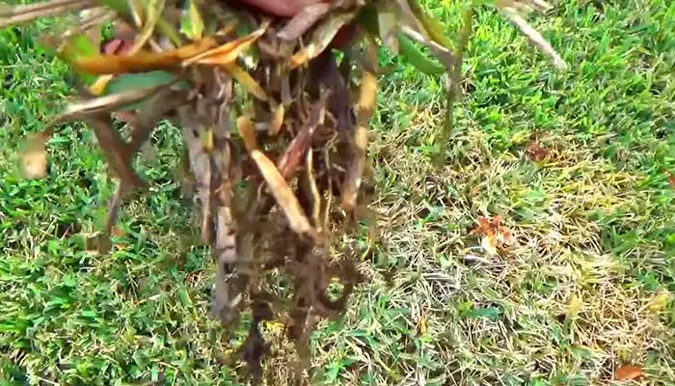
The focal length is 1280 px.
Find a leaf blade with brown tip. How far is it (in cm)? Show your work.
Position in the image: (275, 180)
Edge pixels: (238, 118), (306, 234)
Apparent size = √((306 - 238)² + (234 - 118)²) = 134 px
Physical size ≈ 4.3 cm
Distance from the camera = focal length × physical size / apparent size = 1280 × 4.3 / 134 = 41.1 cm
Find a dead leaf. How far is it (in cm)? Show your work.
Position in the image: (361, 130)
Edge pixels: (349, 211), (374, 45)
Apparent size = √((374 - 349)² + (211 - 45)²) = 168 px
Physical size ≈ 5.7 cm
Distance from the camera = focal length × physical size / apparent size = 1280 × 5.7 / 168 = 43.4 cm
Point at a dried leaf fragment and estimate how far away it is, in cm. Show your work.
Position in the image: (142, 60)
Edge pixels: (76, 68), (215, 44)
Apparent size = √((215 - 76)² + (68 - 44)²) = 141 px
Physical size ≈ 4.3 cm
Distance from the camera = focal length × physical size / apparent size = 1280 × 4.3 / 141 = 39.0 cm
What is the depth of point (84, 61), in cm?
37.9
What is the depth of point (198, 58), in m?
0.40
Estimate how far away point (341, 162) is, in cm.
44.5
